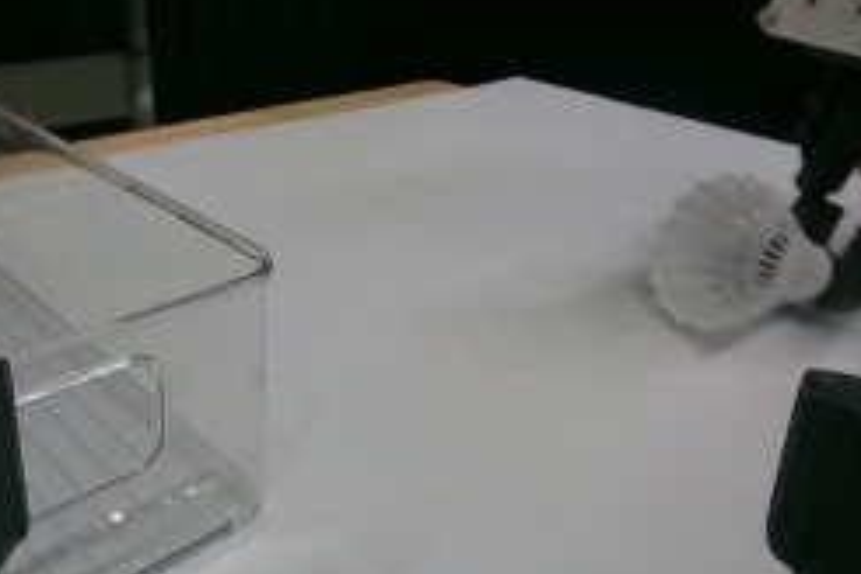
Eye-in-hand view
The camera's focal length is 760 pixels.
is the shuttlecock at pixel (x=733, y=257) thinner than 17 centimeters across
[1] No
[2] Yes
[2] Yes

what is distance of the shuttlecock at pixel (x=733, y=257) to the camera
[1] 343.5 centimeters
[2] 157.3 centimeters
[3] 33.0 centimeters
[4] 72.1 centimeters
[3] 33.0 centimeters

